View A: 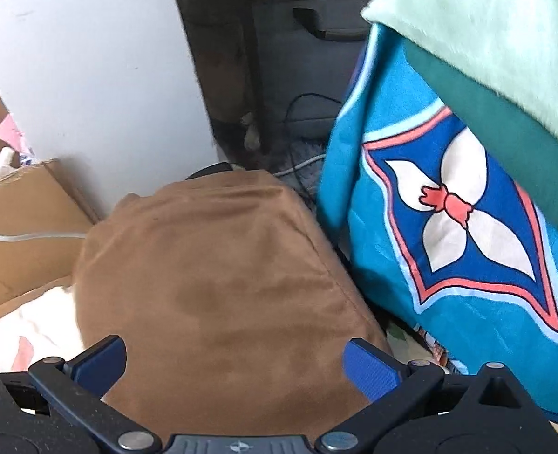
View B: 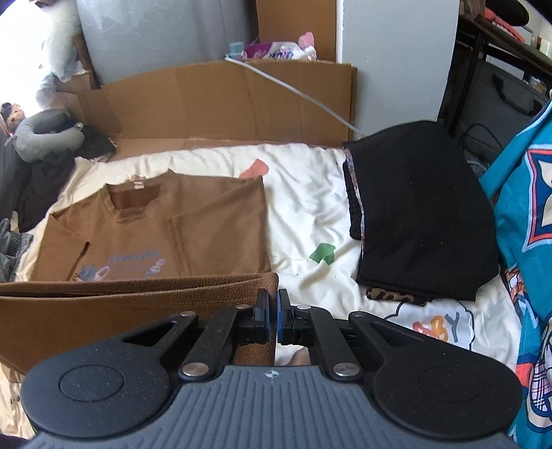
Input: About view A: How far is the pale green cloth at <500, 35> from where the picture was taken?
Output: 12.8 cm.
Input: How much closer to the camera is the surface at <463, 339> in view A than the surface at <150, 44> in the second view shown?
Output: 17.7 cm.
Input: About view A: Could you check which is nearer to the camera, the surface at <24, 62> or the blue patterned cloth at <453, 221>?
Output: The blue patterned cloth at <453, 221>.
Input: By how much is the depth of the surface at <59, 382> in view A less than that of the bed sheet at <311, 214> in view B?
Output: 36.8 cm.
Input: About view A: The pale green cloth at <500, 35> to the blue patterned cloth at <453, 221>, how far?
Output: 14.4 cm.
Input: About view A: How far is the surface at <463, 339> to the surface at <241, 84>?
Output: 59.7 cm.
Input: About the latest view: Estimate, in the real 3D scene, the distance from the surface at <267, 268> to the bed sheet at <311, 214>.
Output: 12.8 cm.
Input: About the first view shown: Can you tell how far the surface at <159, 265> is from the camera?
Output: 33.1 cm.
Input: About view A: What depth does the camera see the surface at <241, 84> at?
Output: 65.7 cm.
